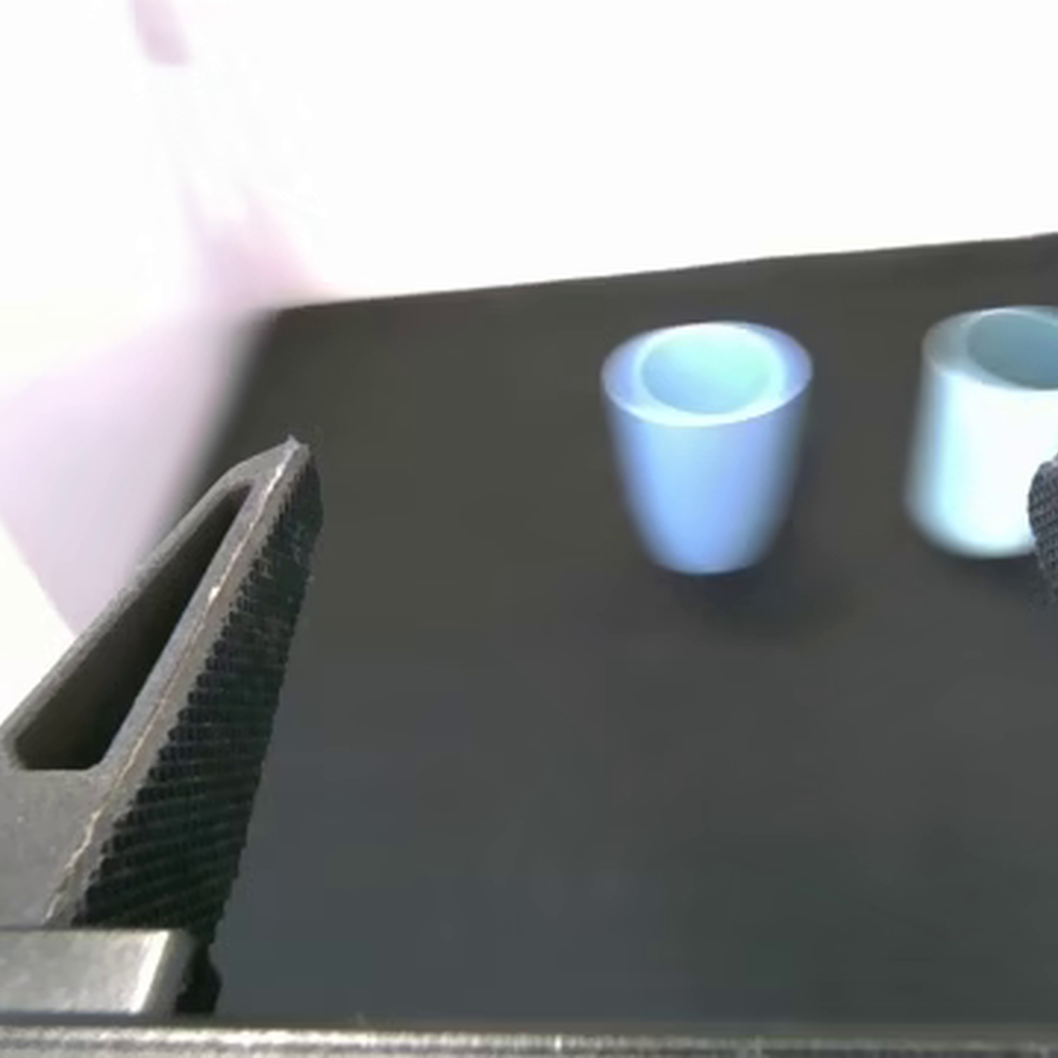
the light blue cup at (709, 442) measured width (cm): 8.1
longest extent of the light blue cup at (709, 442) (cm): 11.9
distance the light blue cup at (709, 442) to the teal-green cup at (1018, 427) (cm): 12.9
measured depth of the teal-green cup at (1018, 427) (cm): 39.6
